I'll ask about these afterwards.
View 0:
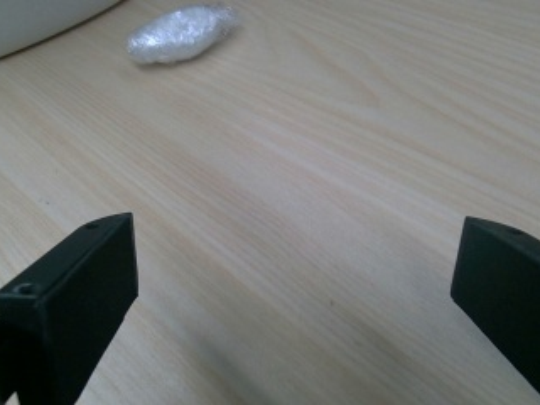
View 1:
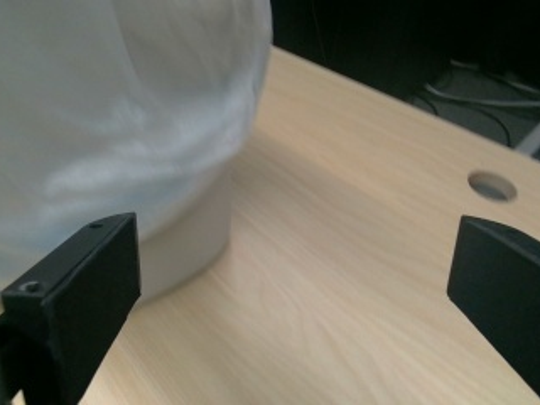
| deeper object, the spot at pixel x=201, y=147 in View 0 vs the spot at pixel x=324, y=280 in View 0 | spot at pixel x=201, y=147 in View 0 |
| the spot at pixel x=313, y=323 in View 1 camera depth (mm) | 278 |
